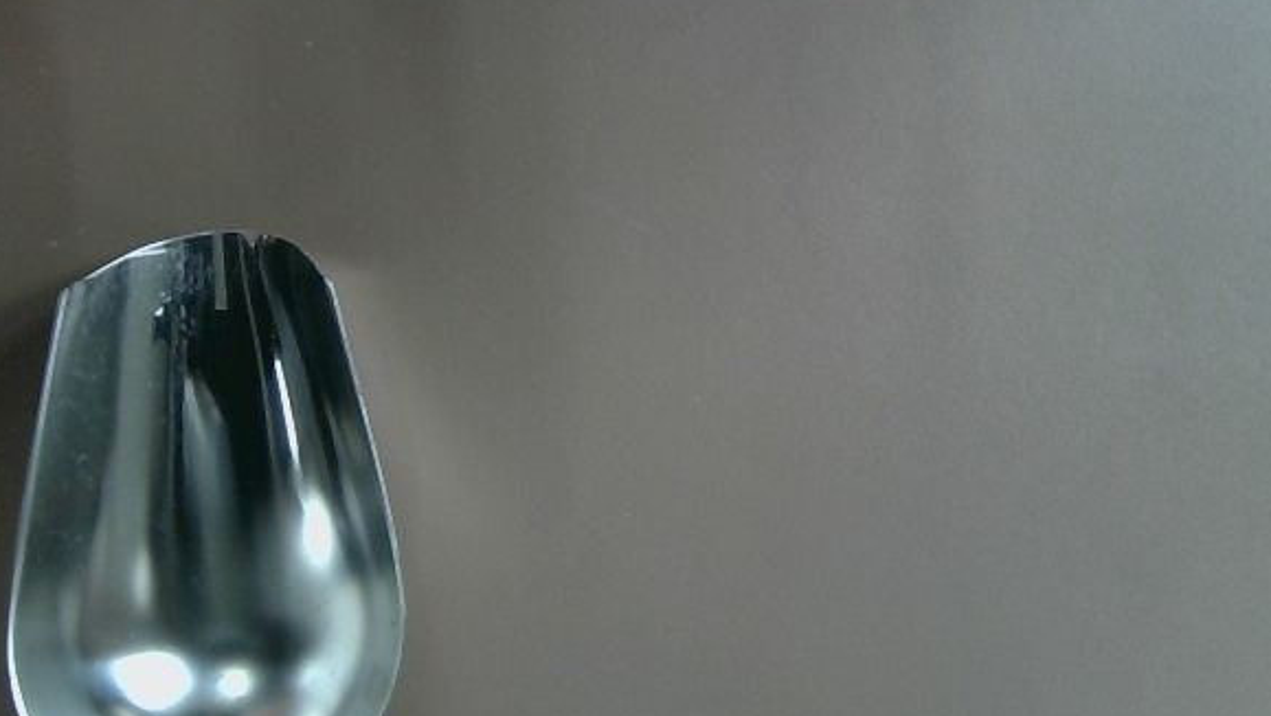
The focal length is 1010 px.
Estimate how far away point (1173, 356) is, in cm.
30.7
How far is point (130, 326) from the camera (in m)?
0.27
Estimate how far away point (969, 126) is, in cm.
29.7
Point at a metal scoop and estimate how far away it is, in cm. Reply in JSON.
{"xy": [207, 609], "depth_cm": 26.8}
